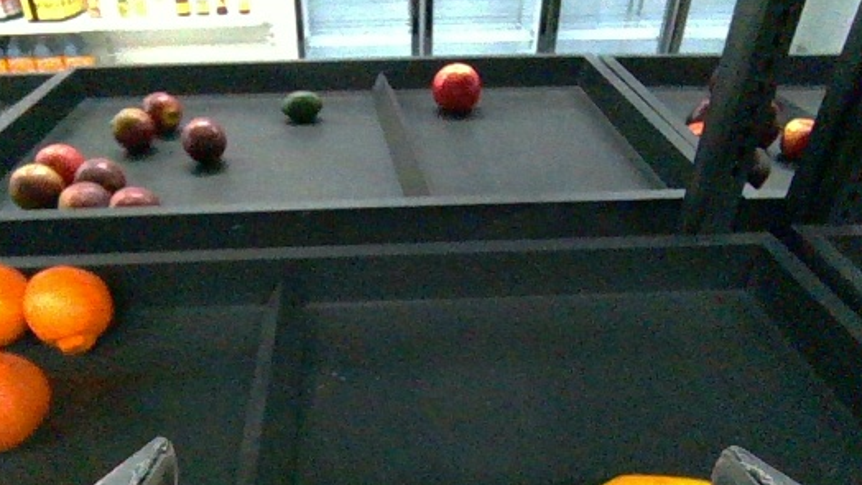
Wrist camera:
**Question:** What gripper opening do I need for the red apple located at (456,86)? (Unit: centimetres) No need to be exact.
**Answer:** about 10 cm

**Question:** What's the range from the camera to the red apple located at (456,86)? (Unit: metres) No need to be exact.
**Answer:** about 1.35 m

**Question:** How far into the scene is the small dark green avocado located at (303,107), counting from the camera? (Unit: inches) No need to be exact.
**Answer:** about 53 in

